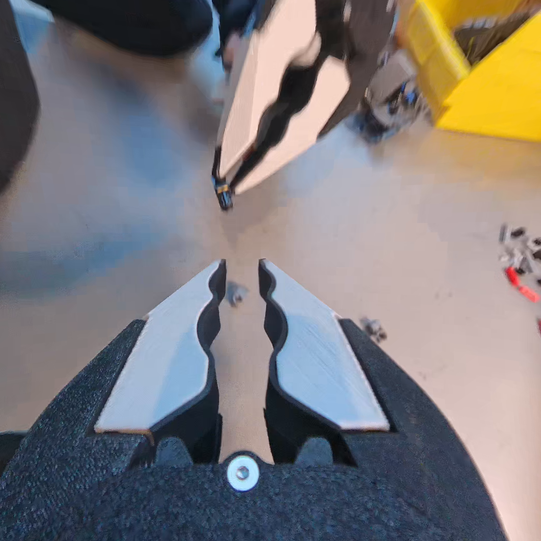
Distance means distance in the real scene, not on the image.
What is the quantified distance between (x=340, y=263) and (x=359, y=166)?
112 mm

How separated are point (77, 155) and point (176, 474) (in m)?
0.245

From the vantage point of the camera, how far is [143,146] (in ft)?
0.762

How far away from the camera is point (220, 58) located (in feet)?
0.987

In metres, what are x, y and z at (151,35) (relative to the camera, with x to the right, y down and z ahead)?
(-0.113, -0.219, 0.274)

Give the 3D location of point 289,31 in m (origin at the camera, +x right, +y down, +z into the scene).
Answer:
(0.008, -0.117, 0.150)

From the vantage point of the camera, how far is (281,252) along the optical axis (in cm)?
21.9

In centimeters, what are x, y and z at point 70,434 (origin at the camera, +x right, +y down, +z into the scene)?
(-4.3, 3.6, 5.5)

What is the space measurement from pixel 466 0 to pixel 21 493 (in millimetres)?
597

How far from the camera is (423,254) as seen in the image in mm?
253

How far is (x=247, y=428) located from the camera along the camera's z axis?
6.18 inches

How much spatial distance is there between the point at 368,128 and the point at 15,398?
354 mm

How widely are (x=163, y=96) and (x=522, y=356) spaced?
36.9cm

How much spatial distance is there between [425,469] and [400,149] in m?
0.318

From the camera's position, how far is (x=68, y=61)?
254 mm

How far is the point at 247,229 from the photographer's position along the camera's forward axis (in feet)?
0.725

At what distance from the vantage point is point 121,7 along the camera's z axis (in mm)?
268

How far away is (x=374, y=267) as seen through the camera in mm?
235
